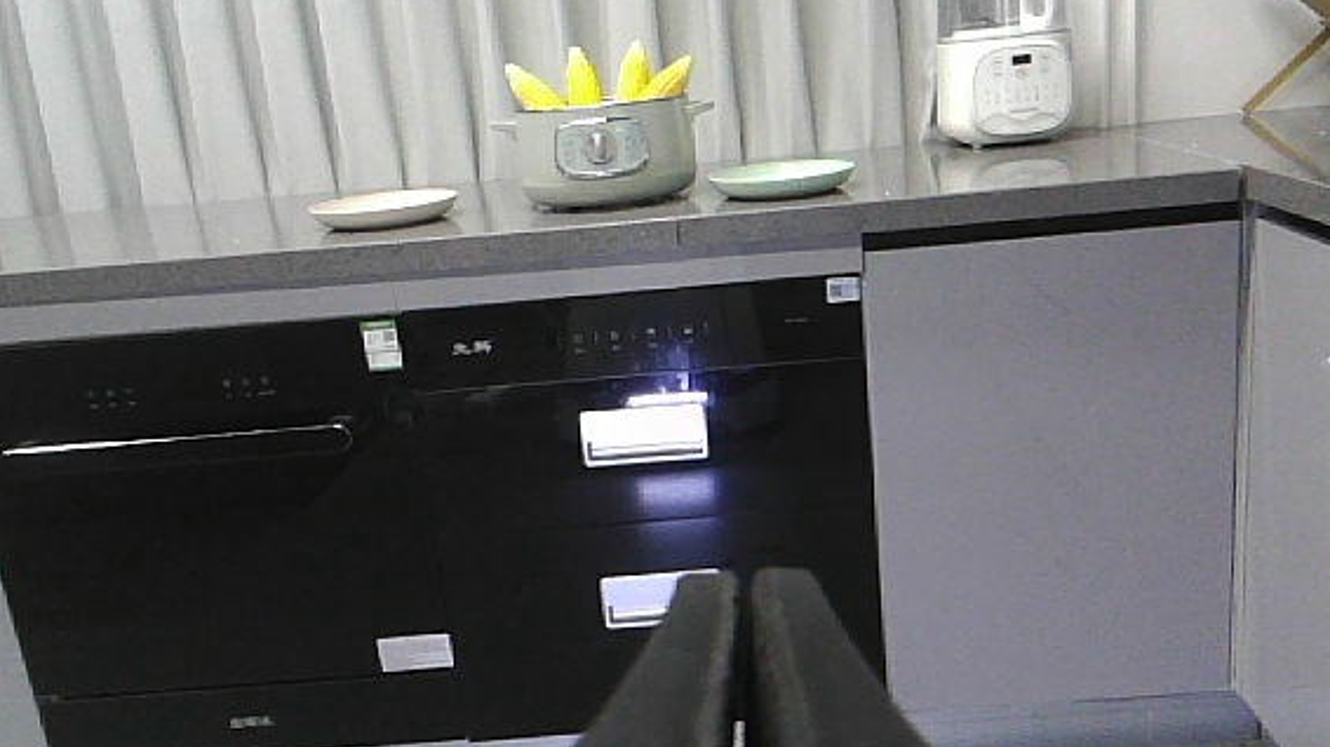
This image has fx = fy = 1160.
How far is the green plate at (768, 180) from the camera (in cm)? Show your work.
Real span ~ 17.9 cm
Opposite edges: (713, 185), (851, 174)
Span in pixels = sqrt((851 - 713)**2 + (185 - 174)**2) = 138 px
Depth = focal length * real span / span in pixels = 1160 * 17.9 / 138 = 150.5 cm
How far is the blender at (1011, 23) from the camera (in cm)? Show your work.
Real span ~ 21.5 cm
Opposite edges: (938, 23), (1065, 23)
Span in pixels = 1065 - 938 = 127 px
Depth = focal length * real span / span in pixels = 1160 * 21.5 / 127 = 196.4 cm
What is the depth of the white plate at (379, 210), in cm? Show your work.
Real span ~ 18.3 cm
Opposite edges: (311, 215), (454, 206)
Span in pixels = sqrt((454 - 311)**2 + (215 - 206)**2) = 143 px
Depth = focal length * real span / span in pixels = 1160 * 18.3 / 143 = 148.4 cm
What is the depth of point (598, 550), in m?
1.558
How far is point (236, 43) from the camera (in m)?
2.014
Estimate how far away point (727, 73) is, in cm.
197.5
